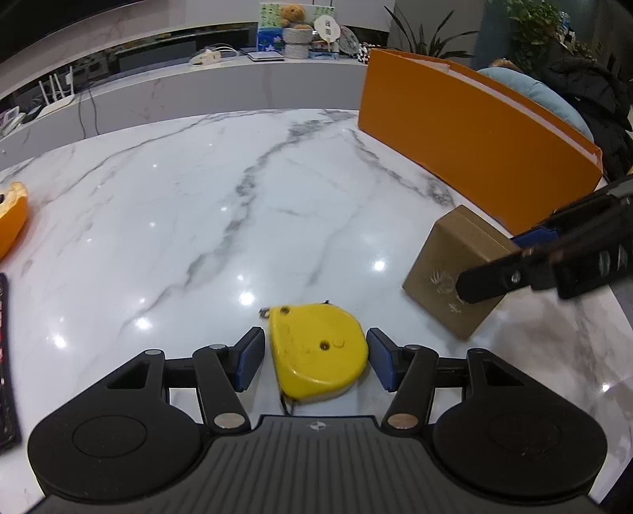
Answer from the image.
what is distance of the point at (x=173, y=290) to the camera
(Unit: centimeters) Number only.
18.9
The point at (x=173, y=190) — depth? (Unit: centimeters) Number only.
26.0
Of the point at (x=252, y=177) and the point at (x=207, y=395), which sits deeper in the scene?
point at (x=252, y=177)
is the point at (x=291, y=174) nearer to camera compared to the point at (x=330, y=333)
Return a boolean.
false
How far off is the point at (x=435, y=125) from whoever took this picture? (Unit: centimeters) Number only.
28.5
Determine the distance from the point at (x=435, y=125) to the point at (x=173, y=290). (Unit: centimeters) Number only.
30.5
